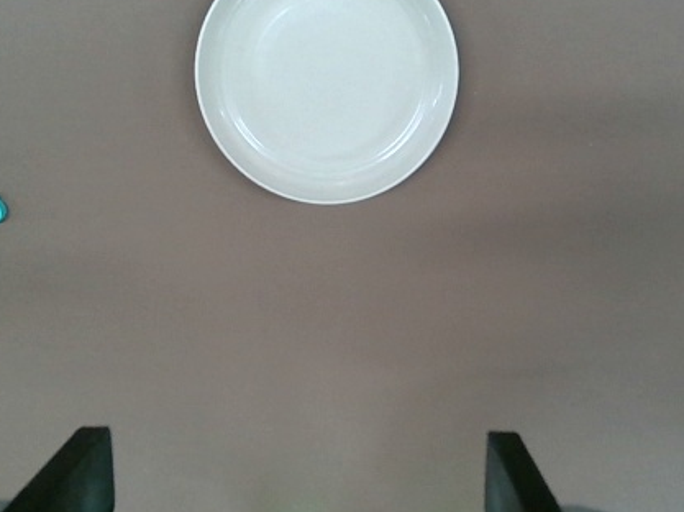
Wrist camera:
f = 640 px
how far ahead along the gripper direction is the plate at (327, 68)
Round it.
35 cm
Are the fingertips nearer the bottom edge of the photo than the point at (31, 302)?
yes
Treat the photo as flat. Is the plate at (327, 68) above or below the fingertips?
above
